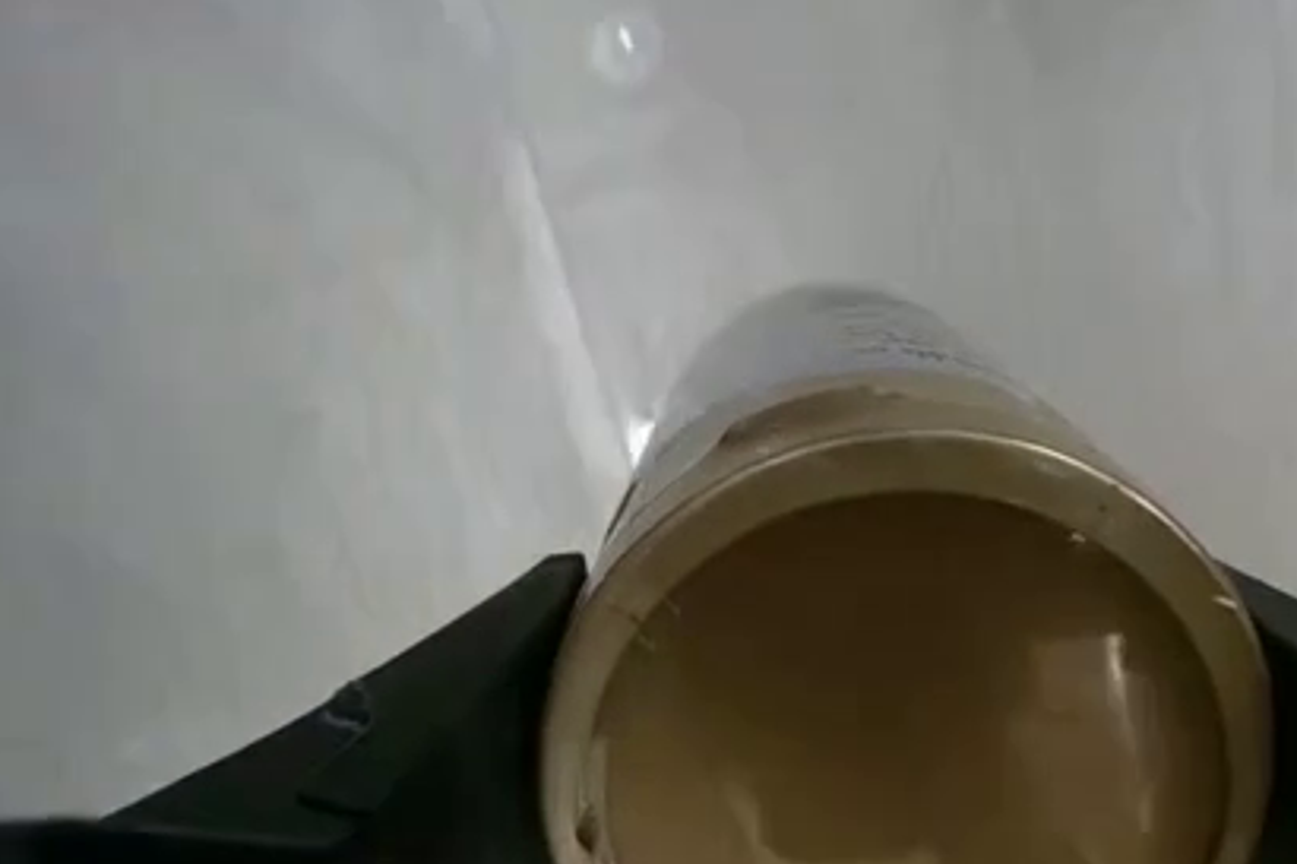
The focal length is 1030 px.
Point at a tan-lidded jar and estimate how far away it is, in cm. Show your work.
Position in the image: (909, 754)
Opposite edges: (564, 648), (1257, 648)
Size in pixels = 1257 - 564 = 693 px
Real size ≈ 5.6 cm
Depth = focal length * real size / size in pixels = 1030 * 5.6 / 693 = 8.3 cm
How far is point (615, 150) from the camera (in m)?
0.318
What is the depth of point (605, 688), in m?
0.082
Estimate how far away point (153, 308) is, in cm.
32.1
